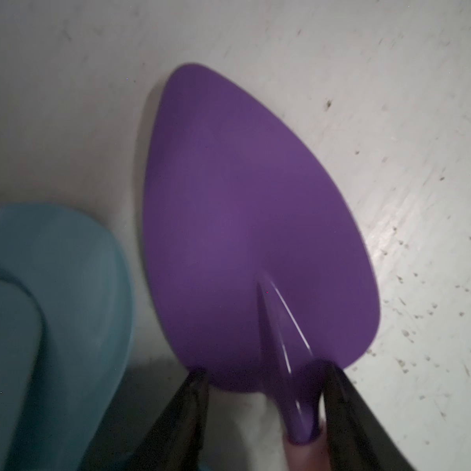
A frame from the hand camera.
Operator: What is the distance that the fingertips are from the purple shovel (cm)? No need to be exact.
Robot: 4cm from the fingertips.
